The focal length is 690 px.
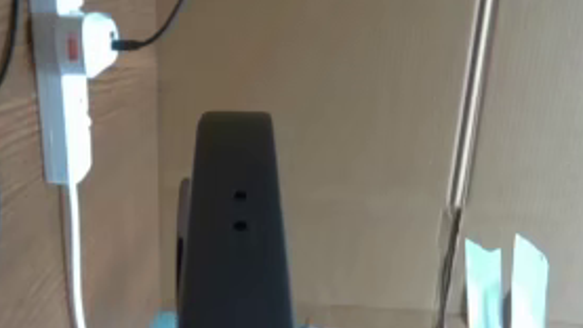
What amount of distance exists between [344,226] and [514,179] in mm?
247

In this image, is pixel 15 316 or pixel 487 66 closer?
pixel 15 316

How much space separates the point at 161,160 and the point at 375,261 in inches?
14.04

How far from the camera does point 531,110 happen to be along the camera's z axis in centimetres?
96.3

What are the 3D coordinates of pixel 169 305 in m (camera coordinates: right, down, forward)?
(-0.198, 0.230, 1.084)

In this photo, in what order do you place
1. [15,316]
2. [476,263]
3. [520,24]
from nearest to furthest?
[15,316], [520,24], [476,263]

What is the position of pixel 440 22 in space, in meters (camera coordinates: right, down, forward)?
(0.194, -0.186, 0.936)

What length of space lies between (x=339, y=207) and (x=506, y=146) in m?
0.24

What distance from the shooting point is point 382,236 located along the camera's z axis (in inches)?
40.56

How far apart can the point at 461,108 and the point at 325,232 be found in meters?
0.26

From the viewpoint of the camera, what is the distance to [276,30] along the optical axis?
3.120 ft

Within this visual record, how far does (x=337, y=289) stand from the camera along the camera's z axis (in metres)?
1.06

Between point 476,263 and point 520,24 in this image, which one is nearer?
point 520,24

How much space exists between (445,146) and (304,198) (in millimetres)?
213

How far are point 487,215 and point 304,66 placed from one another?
0.34 metres

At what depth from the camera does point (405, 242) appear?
3.381 ft

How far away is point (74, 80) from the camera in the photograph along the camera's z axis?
579 mm

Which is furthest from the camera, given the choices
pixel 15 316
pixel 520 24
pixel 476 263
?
pixel 476 263

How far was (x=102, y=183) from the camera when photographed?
2.462 feet

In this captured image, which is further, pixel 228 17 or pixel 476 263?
pixel 476 263

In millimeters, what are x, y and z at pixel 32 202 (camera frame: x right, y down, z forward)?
(-221, 33, 567)

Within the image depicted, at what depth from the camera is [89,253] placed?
0.71 m

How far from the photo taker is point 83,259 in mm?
698
